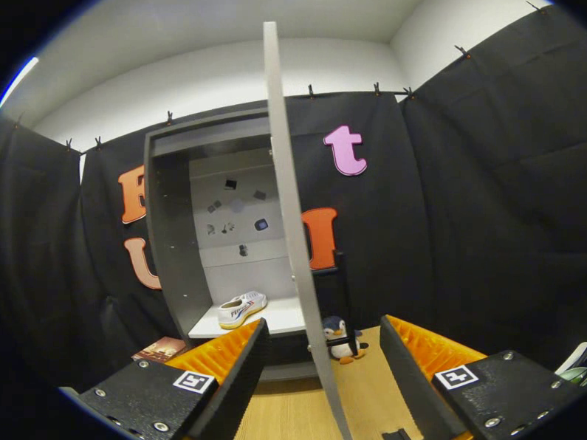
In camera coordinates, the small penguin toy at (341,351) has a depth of 0.74 m.
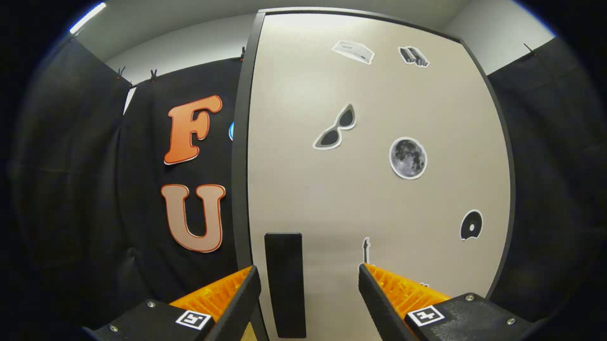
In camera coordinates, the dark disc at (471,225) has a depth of 0.18 m.
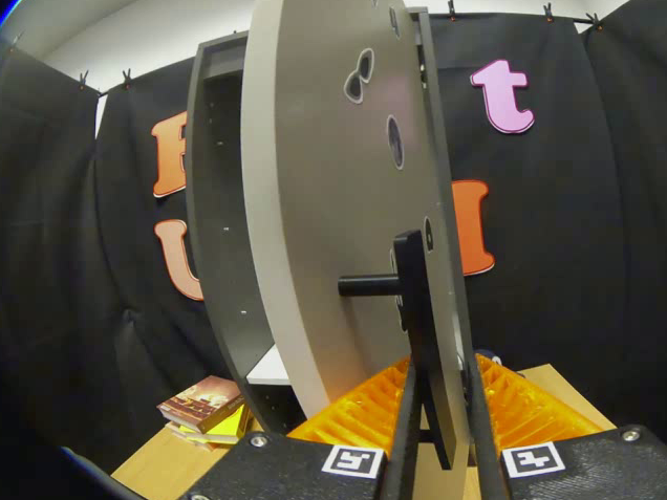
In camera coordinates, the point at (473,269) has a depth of 0.91 m.
